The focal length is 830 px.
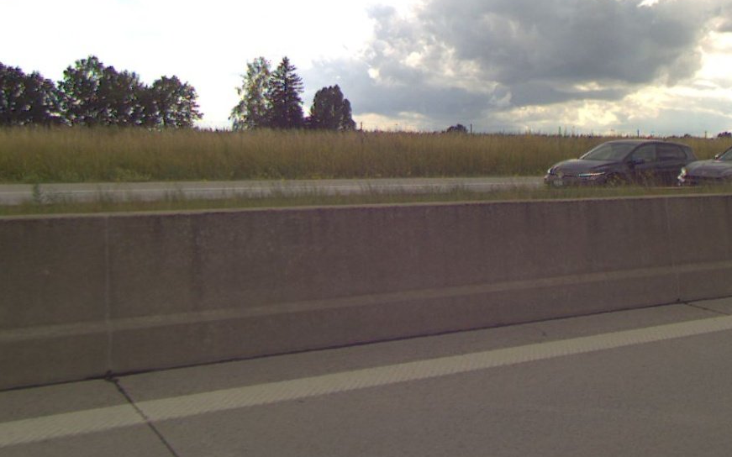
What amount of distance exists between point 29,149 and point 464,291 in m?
22.8

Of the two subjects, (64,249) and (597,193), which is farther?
(597,193)

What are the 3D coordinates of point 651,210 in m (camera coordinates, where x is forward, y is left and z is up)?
(7.47, -2.59, 0.16)

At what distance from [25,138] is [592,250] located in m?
23.6

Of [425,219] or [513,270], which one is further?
[513,270]

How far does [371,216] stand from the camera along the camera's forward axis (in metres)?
5.98

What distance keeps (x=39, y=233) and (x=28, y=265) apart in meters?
0.19

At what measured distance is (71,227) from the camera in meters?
4.93

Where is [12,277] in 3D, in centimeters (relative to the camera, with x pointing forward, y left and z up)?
(483, 201, -26)

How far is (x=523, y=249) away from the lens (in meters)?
6.68

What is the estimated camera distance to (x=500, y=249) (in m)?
6.58

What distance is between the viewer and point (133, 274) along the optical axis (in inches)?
203

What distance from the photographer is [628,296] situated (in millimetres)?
7150

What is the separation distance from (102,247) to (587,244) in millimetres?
3988

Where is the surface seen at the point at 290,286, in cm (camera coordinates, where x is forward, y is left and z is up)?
(567, 51, -37)

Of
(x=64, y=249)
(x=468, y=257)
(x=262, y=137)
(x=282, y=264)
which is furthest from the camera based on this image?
(x=262, y=137)

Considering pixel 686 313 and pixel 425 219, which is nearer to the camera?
pixel 425 219

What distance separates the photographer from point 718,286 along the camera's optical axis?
777 cm

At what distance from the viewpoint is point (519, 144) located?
35.4m

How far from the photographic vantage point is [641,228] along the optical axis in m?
7.38

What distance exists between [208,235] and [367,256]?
1196 millimetres

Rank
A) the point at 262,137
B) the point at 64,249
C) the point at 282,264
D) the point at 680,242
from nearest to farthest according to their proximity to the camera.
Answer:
the point at 64,249, the point at 282,264, the point at 680,242, the point at 262,137

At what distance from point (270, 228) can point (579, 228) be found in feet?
9.30
